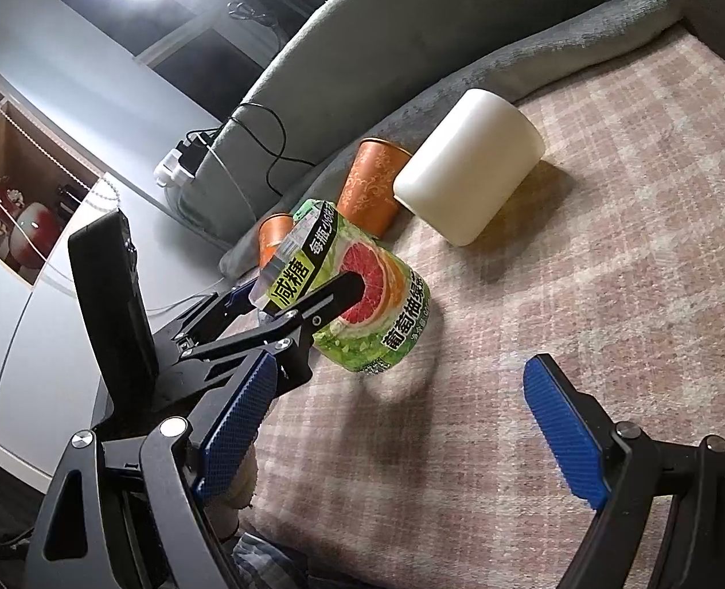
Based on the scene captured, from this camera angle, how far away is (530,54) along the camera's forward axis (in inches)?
8.97

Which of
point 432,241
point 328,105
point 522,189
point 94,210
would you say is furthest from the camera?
point 94,210

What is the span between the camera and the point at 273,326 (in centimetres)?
15.9

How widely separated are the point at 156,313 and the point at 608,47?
32.03 inches

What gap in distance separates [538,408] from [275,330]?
0.113 meters

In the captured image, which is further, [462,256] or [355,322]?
[462,256]

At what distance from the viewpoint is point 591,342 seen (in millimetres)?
146

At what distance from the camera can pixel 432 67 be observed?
320 mm

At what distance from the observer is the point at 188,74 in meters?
0.817

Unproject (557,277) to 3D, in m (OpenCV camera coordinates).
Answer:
(0.111, -0.008, 0.180)

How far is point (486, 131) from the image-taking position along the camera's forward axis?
7.66 inches

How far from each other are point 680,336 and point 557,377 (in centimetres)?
8.3

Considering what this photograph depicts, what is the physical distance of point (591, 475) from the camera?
0.061 m

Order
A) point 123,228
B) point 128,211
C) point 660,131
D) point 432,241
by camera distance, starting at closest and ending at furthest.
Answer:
point 123,228, point 660,131, point 432,241, point 128,211

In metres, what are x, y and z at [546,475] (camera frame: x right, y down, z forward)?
(0.082, 0.087, 0.133)

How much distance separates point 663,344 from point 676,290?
0.090 feet

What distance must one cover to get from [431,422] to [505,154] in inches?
6.84

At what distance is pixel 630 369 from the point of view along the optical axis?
12.4cm

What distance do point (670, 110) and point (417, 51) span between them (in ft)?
0.860

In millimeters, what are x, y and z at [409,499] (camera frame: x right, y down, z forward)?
(25, 123, 184)

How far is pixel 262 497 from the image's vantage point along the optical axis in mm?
291

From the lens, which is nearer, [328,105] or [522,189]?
[522,189]
